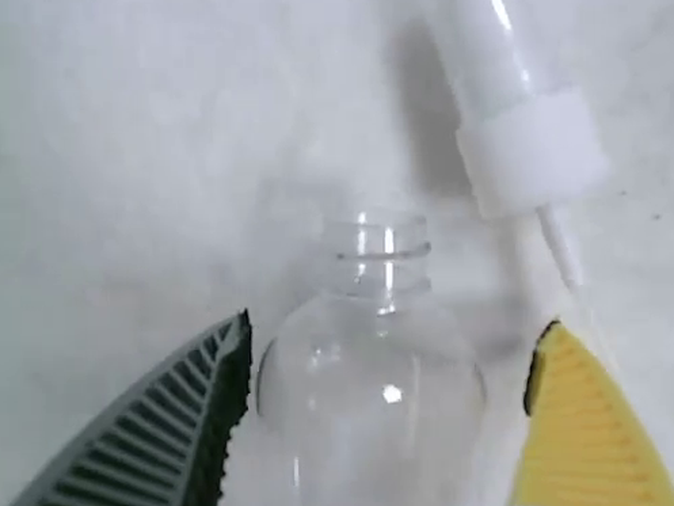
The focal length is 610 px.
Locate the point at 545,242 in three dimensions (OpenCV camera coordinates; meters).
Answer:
(0.042, -0.002, 0.128)

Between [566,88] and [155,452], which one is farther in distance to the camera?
[566,88]

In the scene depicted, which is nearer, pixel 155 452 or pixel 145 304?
pixel 155 452

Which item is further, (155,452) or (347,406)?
(347,406)

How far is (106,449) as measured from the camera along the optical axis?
88 mm

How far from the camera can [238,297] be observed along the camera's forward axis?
0.137 metres

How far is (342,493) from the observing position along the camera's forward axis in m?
0.139

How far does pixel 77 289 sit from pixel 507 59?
0.107 metres

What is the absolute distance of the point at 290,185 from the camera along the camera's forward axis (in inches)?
5.17

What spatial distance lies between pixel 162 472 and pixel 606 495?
0.199 ft

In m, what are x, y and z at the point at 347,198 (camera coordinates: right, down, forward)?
(0.002, -0.012, 0.130)

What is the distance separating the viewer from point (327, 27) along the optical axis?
0.125 metres

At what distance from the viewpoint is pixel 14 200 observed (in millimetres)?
139

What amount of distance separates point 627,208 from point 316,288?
0.065 metres

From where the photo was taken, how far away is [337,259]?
0.133 metres

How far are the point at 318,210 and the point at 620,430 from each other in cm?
6.9

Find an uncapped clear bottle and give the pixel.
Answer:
(370,391)

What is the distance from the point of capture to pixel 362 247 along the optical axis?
5.17 inches
